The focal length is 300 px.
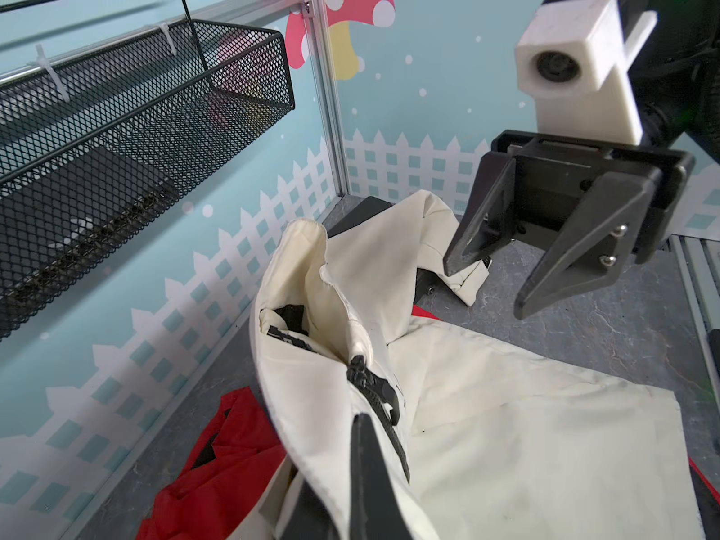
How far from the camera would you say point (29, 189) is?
0.590ft

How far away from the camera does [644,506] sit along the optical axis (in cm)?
31.4

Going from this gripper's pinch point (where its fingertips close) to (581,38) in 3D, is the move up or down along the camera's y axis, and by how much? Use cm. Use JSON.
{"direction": "up", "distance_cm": 14.0}

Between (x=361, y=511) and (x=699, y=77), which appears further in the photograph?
(x=699, y=77)

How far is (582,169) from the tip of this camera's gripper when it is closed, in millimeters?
178

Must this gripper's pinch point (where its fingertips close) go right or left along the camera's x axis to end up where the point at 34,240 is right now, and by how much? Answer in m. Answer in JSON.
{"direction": "left", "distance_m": 0.213}

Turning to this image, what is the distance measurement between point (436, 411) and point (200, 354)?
432 mm

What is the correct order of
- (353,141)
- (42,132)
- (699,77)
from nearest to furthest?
1. (699,77)
2. (42,132)
3. (353,141)

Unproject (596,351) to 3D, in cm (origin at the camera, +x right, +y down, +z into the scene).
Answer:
(35.4, 11.5, 47.5)

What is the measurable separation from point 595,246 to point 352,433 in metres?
0.159

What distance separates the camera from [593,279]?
16.5 cm

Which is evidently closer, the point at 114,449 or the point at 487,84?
the point at 114,449

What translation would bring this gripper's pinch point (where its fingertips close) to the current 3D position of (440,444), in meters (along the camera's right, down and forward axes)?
(0.098, 0.145, 0.271)

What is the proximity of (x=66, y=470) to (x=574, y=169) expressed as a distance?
0.637 meters

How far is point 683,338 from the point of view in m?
0.476

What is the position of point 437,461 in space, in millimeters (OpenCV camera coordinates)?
(87, 204, 353)

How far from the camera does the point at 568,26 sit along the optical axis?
135 mm

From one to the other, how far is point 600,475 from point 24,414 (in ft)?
2.124

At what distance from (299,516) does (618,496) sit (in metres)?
0.409

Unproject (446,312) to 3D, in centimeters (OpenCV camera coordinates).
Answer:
(15.2, 7.1, 54.8)

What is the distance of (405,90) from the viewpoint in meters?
0.638

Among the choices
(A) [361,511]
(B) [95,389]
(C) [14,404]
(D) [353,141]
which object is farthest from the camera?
(D) [353,141]

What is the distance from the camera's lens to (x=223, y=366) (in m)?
0.528

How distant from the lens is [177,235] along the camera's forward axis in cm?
46.7

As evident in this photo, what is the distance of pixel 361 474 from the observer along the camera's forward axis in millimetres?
72

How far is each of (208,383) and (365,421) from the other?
51.8 cm
